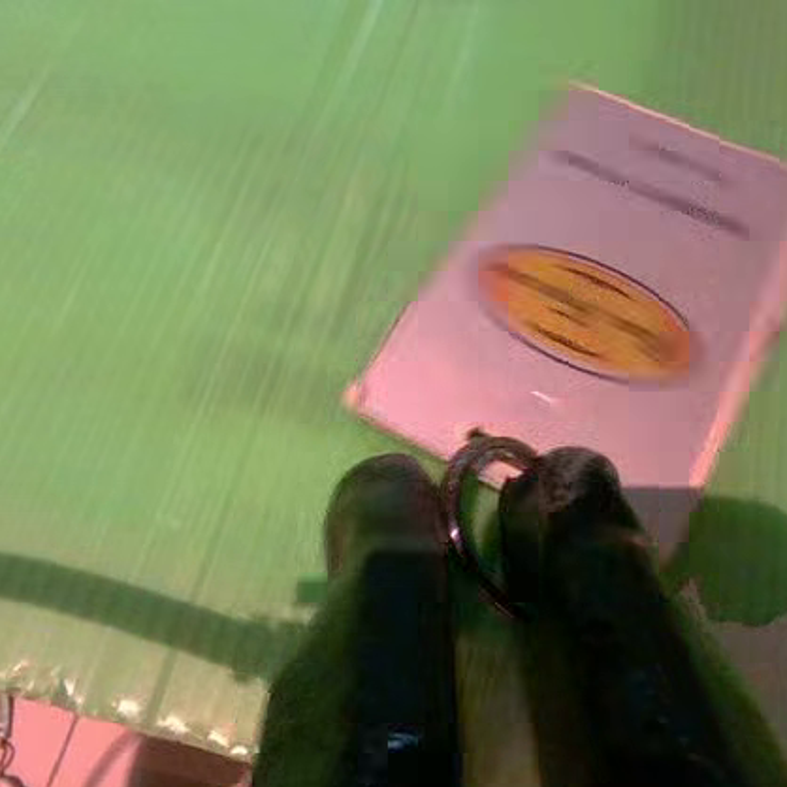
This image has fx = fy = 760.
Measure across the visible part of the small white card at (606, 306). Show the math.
True size ≈ 6.3 cm
Edge pixels: (465, 237), (754, 378)
Apparent size = √((754 - 465)² + (378 - 237)²) = 322 px
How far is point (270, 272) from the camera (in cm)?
15.0
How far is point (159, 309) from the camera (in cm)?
13.7
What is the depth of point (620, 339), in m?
0.128
